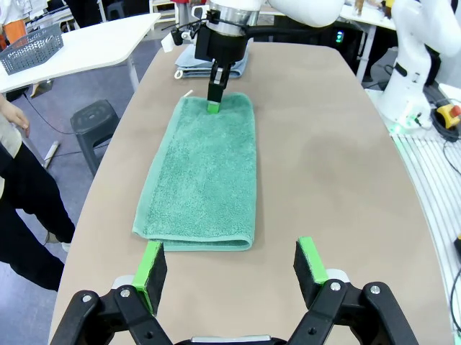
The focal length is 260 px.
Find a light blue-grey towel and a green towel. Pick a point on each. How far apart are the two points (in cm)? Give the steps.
Light blue-grey towel: pixel (192, 67), depth ≈ 63.8 cm
Green towel: pixel (197, 204), depth ≈ 39.8 cm
Difference in the image plane ≈ 33.1 cm
Depth difference = 63.8 - 39.8 = 24.0 cm
Distance = √(difference in the image plane² + depth difference²) = √(33.1² + 24.0²) = 40.9 cm
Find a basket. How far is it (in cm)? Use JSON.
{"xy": [34, 48], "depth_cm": 86.6}
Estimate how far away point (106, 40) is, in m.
0.940
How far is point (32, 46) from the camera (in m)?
0.877
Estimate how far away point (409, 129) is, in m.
0.691
